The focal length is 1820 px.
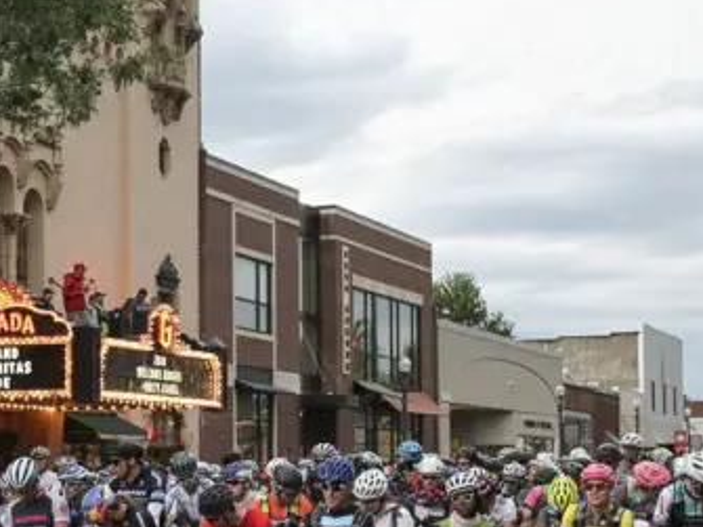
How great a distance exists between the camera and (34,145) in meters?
35.7

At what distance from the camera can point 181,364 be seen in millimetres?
35897

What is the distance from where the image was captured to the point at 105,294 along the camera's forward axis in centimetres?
3845

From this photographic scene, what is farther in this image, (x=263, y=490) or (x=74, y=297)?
(x=74, y=297)

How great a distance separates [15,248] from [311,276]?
15.9 metres

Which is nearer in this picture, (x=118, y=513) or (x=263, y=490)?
(x=118, y=513)

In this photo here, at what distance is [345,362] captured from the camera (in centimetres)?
5070

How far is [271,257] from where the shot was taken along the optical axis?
47422mm

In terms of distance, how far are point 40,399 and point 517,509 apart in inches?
680

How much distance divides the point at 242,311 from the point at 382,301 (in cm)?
1005

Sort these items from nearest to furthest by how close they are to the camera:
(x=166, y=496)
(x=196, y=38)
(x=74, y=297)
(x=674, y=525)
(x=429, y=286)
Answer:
(x=674, y=525) → (x=166, y=496) → (x=74, y=297) → (x=196, y=38) → (x=429, y=286)

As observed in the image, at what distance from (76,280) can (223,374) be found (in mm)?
4813

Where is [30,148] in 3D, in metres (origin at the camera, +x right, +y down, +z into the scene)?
(-6.32, -2.28, 35.64)

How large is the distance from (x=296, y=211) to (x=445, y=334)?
1392 centimetres

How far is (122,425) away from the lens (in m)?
37.2

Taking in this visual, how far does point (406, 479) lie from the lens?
18023mm

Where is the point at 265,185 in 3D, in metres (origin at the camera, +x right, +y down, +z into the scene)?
(-2.24, -2.02, 47.52)

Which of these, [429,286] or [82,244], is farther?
[429,286]

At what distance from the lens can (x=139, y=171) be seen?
40385 millimetres

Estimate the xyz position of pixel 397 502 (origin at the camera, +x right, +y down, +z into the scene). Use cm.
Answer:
(35, 182, 1388)

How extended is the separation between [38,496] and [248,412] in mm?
31391

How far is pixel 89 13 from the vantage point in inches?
804

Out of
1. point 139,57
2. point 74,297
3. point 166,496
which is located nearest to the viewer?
point 166,496
